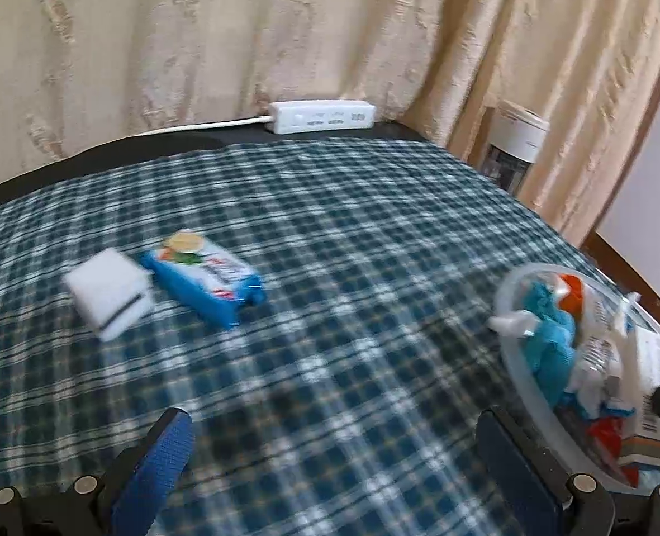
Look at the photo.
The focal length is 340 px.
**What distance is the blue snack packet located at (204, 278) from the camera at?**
It's 20.7 cm away.

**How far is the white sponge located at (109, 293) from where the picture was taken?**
Looks like 17.8 cm.

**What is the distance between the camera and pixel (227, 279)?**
21.1 cm from the camera.

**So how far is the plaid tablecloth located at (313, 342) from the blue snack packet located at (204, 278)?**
Straight line: 8.0 cm.

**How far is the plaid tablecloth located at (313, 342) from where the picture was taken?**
Around 21.0 cm.

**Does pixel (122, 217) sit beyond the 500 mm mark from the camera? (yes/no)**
no

